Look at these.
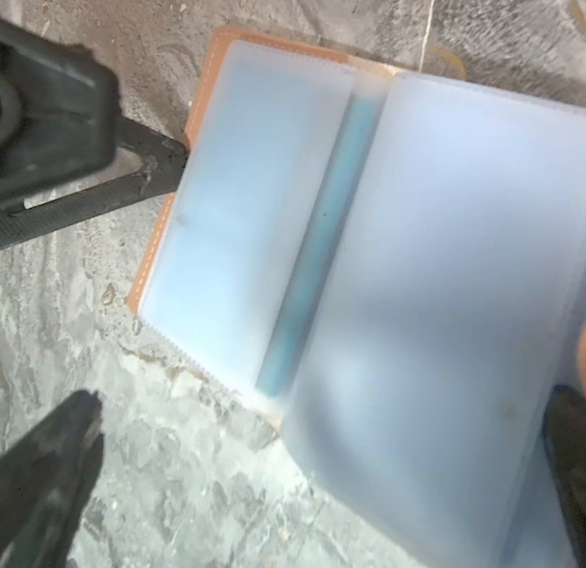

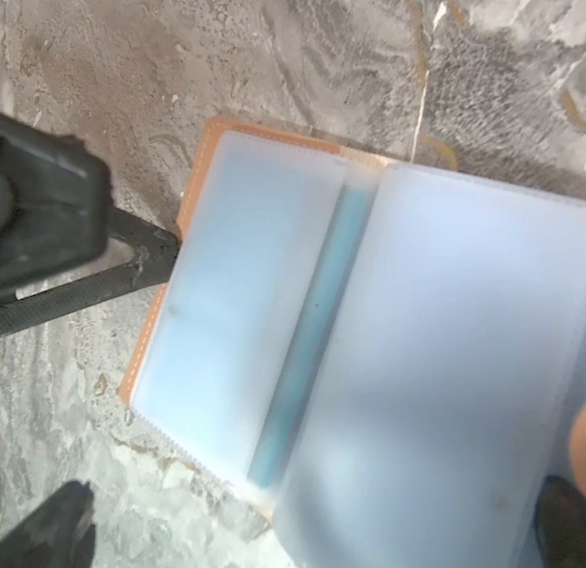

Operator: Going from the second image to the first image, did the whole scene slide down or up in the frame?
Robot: up
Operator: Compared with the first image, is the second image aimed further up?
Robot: yes
